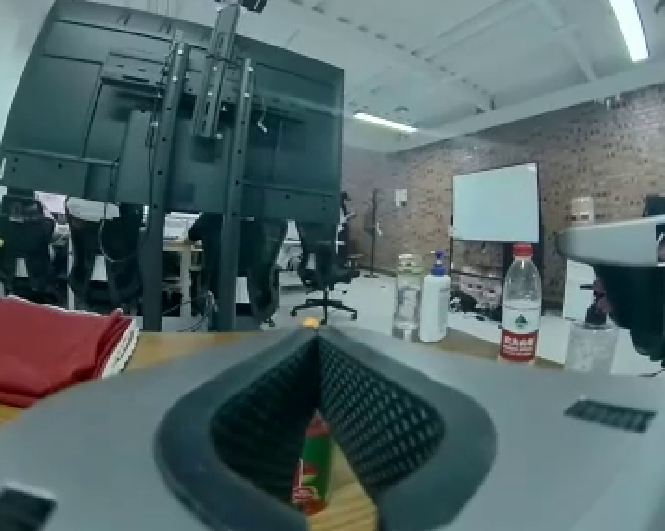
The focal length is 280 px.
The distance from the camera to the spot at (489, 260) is 3.973 m.
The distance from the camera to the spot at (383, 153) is 6.256 m.
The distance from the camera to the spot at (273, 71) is 0.980 m.
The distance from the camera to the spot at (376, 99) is 4.239 m.
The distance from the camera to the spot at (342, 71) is 1.179 m.
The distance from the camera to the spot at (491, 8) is 1.830 m.
